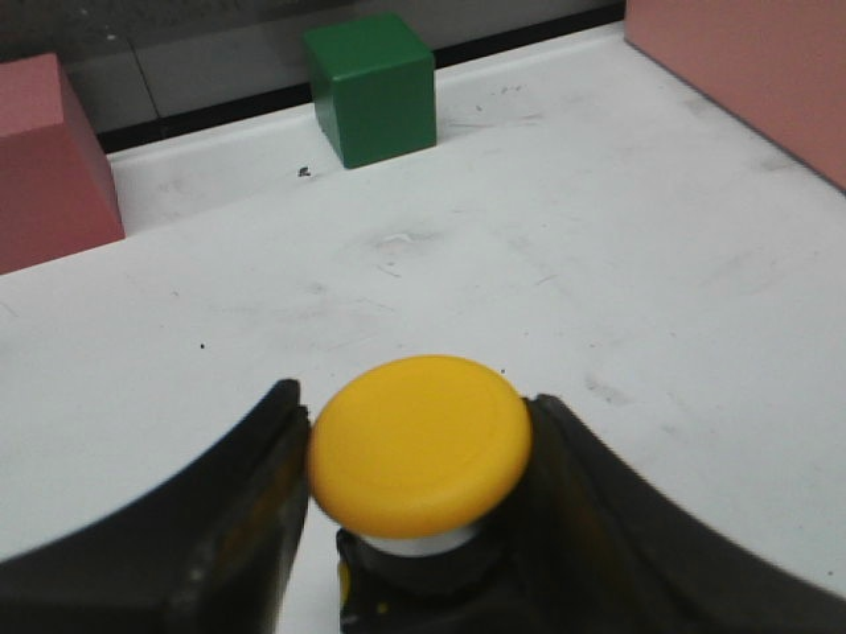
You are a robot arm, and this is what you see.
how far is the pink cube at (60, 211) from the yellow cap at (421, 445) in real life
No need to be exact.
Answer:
22 cm
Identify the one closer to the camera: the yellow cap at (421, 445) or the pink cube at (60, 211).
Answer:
the yellow cap
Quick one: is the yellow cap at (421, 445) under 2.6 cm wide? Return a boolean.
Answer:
false
